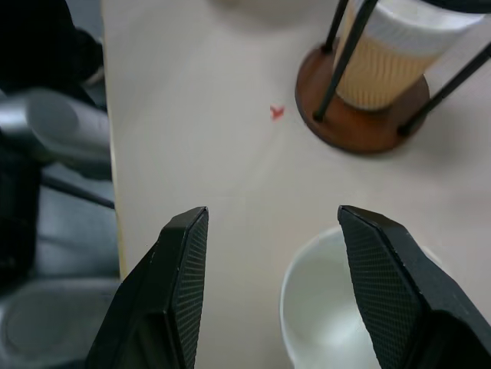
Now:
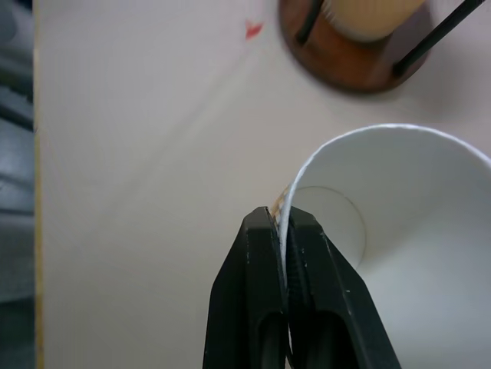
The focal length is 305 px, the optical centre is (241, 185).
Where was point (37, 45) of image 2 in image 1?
[114, 145]
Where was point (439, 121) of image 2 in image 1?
[445, 170]
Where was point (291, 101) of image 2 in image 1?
[315, 167]
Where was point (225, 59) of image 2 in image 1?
[257, 139]
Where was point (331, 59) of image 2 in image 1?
[344, 130]
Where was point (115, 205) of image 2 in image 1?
hidden
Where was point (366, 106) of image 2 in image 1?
[379, 164]
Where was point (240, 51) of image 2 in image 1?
[269, 130]
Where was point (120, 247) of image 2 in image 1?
hidden
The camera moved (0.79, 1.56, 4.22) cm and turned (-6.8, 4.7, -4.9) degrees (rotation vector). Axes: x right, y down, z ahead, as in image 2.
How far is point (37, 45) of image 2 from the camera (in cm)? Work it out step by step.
In image 1: (114, 145)
Lens distortion: small
Without the rotation = (114, 145) rotated by (6.8, -4.7, 4.9) degrees = (86, 92)
Shift in x = 86 - 37 = 49 px
Pixels from centre = 86 - 241 = -155 px
Depth = (focal length * move right - pixels from centre * move ahead) / shift = (305 * 0.79 - (-155) * 4.22) / 49 = (240.95 - (-654.1)) / 49 = 895.05 / 49 = 18.3 cm
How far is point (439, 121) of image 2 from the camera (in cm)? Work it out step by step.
In image 1: (445, 170)
Lens distortion: small
Without the rotation = (445, 170) rotated by (6.8, -4.7, 4.9) degrees = (414, 151)
Shift in y = 151 - 121 = 30 px
Pixels from centre = 151 - 185 = -34 px
Depth = (focal length * move down - pixels from centre * move ahead) / shift = (305 * 1.56 - (-34) * 4.22) / 30 = (475.8 - (-143.48)) / 30 = 619.28 / 30 = 20.6 cm
